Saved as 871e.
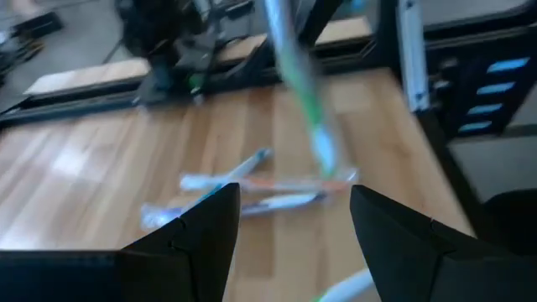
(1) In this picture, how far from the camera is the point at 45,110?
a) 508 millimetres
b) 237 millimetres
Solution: a)
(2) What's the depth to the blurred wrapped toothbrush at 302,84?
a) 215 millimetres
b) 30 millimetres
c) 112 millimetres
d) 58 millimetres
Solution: c)
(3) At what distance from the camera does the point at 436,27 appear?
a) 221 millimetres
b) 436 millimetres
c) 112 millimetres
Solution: b)
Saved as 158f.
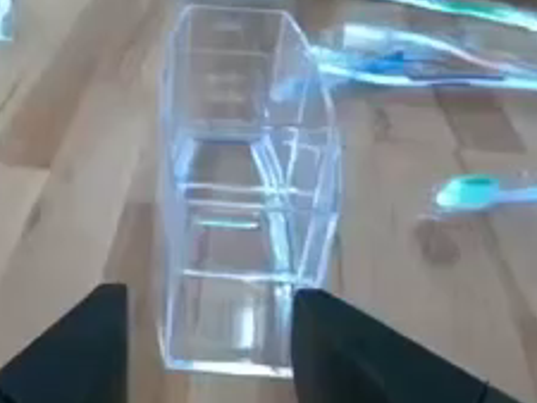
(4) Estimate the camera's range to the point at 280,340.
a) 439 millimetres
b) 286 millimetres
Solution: b)
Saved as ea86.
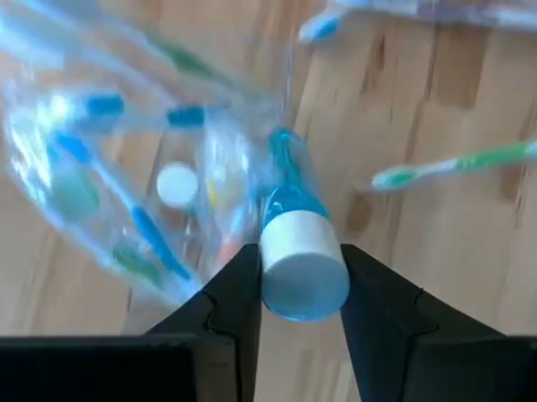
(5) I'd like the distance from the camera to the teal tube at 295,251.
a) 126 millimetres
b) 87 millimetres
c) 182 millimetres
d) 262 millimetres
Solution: b)
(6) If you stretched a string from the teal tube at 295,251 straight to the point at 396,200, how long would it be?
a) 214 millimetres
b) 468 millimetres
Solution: a)
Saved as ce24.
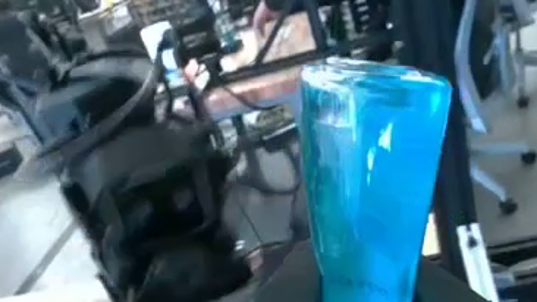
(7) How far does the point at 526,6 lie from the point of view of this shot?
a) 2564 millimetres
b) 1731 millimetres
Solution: a)
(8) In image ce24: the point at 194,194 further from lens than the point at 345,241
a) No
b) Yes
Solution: b)
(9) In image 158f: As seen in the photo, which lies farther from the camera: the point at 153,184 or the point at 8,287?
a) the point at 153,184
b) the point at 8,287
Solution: a)
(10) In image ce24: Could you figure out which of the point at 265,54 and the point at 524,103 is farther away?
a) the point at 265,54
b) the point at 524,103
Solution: b)
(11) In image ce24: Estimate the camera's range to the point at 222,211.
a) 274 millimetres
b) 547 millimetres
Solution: a)
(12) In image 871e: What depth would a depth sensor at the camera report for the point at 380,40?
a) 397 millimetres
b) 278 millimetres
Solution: a)
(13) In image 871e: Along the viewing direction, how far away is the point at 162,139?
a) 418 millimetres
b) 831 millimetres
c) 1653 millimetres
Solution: a)
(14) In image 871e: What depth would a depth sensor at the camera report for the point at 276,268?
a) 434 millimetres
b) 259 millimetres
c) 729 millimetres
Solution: b)
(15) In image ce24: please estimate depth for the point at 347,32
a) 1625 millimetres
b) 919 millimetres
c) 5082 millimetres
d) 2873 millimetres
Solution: a)
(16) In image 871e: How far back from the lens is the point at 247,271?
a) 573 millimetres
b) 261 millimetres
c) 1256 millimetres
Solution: b)
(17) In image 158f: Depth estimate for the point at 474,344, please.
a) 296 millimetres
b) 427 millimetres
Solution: a)
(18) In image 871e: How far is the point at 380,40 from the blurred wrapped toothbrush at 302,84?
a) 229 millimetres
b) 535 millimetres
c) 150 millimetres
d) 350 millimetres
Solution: d)
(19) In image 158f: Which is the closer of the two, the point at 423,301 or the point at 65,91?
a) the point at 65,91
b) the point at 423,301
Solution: b)
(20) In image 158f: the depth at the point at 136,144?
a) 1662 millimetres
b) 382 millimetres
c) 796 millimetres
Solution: b)
